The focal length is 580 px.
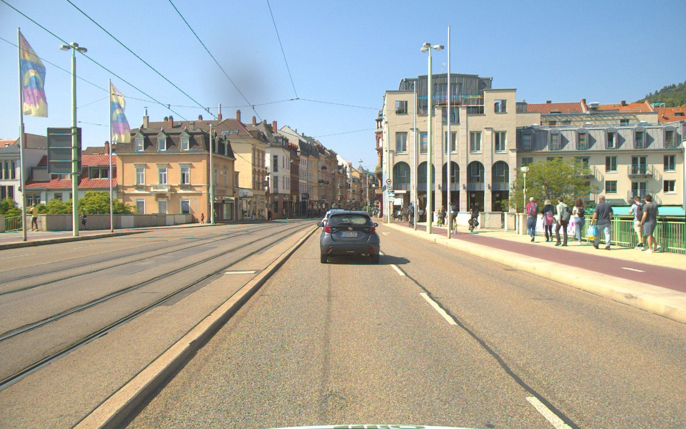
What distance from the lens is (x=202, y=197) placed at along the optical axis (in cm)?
6915

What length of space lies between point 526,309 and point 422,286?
2736mm

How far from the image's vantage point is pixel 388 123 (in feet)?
220

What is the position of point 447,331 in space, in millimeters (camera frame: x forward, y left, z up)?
(7338, -1260, -1464)

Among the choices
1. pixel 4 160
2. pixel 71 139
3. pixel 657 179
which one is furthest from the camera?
pixel 4 160

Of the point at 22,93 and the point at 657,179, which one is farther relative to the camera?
the point at 657,179

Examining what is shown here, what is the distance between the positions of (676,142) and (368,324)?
227ft

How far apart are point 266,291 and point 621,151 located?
6445cm

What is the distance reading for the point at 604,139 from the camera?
218ft

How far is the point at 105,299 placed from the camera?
9562 millimetres

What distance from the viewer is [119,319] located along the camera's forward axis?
772cm

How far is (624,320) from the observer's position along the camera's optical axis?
834cm

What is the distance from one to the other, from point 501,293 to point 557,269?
3.26 meters

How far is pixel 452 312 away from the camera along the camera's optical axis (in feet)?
28.4

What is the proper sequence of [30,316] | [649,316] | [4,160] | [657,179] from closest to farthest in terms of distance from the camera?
[30,316]
[649,316]
[657,179]
[4,160]

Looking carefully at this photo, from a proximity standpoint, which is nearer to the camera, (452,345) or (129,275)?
(452,345)

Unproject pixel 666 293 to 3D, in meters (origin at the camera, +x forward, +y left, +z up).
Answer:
(9.43, -5.19, -1.29)

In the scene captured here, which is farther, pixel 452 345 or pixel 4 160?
pixel 4 160

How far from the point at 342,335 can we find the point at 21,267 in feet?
42.7

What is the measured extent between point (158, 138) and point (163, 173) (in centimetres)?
403

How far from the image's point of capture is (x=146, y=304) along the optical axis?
8928mm

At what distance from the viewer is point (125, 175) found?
70.2 m

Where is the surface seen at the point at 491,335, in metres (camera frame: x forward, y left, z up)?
(7.18, -1.78, -1.48)
